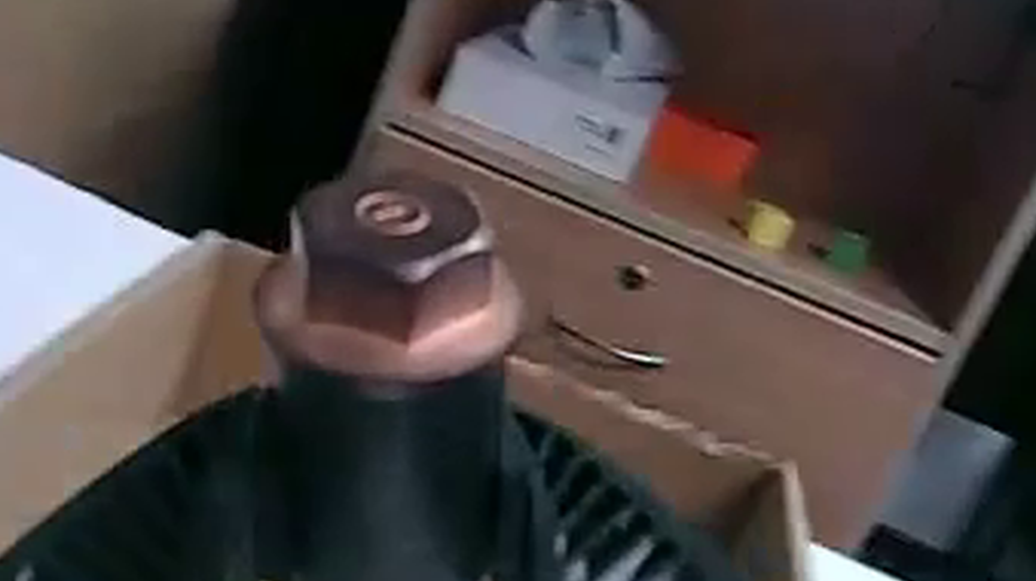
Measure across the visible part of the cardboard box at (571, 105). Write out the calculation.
True size ≈ 16.0 cm
Edges: (457, 57), (646, 136)
Apparent size = √((646 − 457)² + (136 − 57)²) = 205 px
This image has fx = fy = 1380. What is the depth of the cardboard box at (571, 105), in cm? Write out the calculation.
Depth = focal length × true size ÷ apparent size = 1380 × 16.0 ÷ 205 = 107.7 cm
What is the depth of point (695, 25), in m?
1.222
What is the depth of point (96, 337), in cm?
26.2
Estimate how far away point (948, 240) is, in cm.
107.1
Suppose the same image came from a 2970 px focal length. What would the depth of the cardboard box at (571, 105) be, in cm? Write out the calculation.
Depth = focal length × true size ÷ apparent size = 2970 × 16.0 ÷ 205 = 231.8 cm
